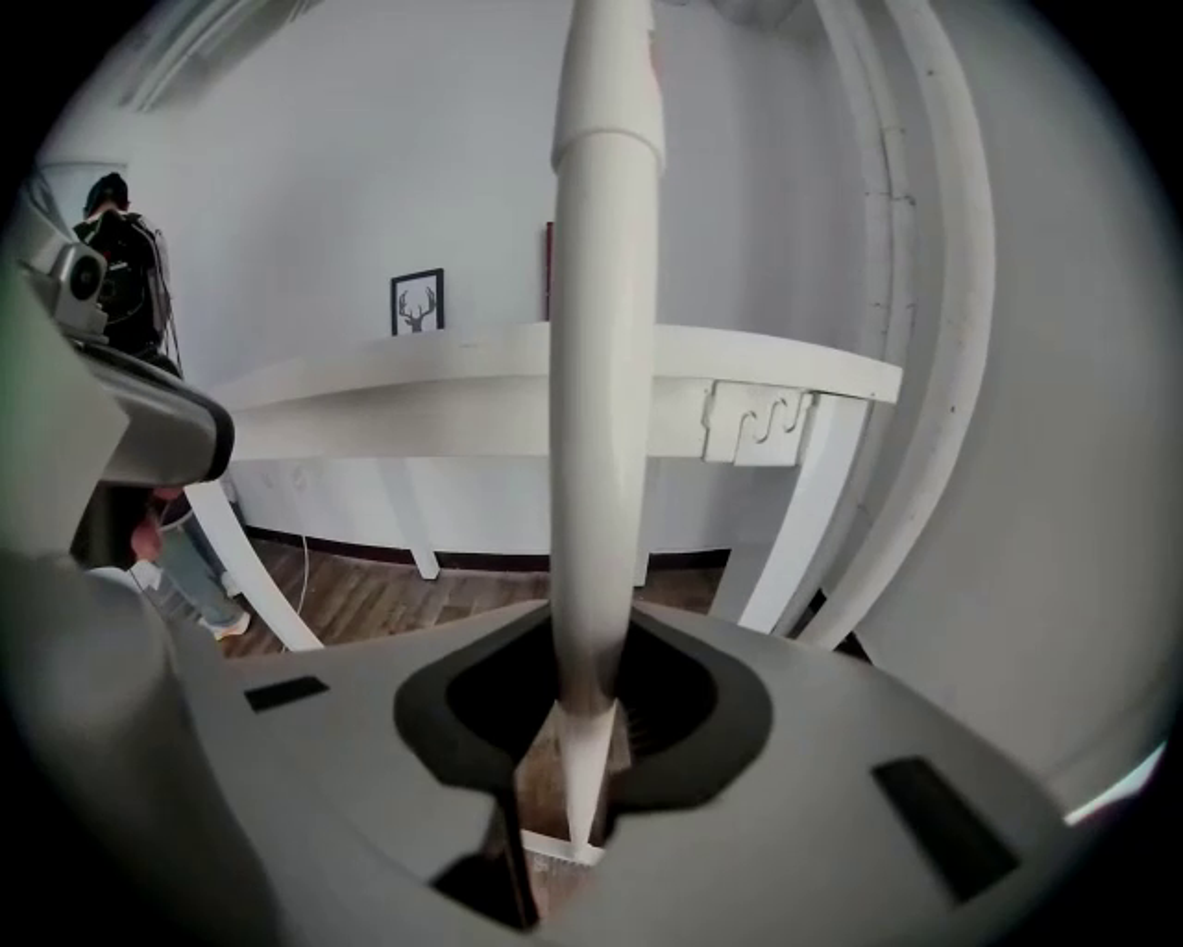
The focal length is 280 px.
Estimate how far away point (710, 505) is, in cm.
85.2
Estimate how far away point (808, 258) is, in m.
0.540
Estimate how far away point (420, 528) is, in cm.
83.2
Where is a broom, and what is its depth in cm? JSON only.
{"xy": [599, 335], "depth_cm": 5.2}
